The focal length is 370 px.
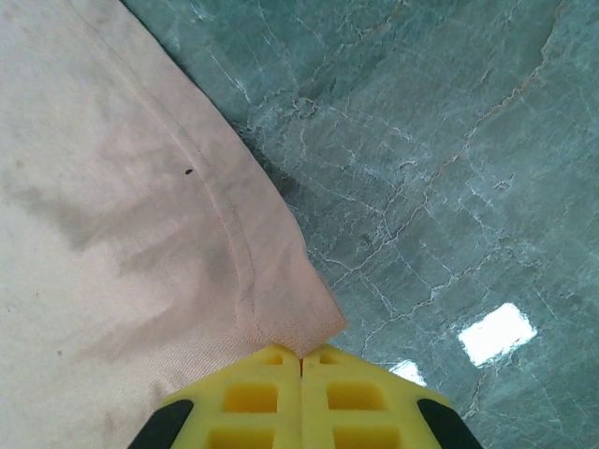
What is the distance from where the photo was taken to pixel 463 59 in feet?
0.500

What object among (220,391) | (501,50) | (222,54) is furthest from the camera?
(222,54)

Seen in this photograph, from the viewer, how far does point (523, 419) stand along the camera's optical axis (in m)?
0.165

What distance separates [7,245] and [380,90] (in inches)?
8.12

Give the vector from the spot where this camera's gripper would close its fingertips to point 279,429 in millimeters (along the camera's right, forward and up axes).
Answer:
(-4, -36, 2)

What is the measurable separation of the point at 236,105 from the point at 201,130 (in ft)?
0.067

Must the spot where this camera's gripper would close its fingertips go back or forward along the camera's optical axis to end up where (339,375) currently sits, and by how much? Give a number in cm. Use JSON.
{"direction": "back", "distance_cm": 2.1}

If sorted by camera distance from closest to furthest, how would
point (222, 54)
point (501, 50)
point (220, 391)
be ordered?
point (220, 391)
point (501, 50)
point (222, 54)

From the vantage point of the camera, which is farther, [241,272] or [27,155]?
[27,155]

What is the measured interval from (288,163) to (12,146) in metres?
0.145

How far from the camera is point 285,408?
0.206 ft

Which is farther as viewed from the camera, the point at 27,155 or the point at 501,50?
the point at 27,155

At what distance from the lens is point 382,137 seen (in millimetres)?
162

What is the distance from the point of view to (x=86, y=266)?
0.188 metres

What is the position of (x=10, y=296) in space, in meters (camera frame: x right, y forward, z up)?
(-0.158, 0.196, -0.041)

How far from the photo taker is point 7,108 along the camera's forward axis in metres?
0.185

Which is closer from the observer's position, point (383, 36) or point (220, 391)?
point (220, 391)

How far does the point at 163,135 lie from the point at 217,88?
3.4 centimetres

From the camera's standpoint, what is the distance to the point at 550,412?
0.532 ft

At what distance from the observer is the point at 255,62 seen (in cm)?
16.8

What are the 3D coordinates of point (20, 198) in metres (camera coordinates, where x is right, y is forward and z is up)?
(-0.148, 0.190, 0.012)

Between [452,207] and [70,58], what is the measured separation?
0.643ft

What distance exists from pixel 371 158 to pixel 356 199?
2.0 centimetres

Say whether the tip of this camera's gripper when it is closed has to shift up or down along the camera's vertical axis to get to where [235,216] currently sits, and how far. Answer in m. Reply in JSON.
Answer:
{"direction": "up", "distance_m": 0.037}

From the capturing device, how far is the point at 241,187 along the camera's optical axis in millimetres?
169

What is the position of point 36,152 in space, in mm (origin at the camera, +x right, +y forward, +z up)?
(-138, 187, 36)

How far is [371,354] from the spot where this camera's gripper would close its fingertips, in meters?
0.091
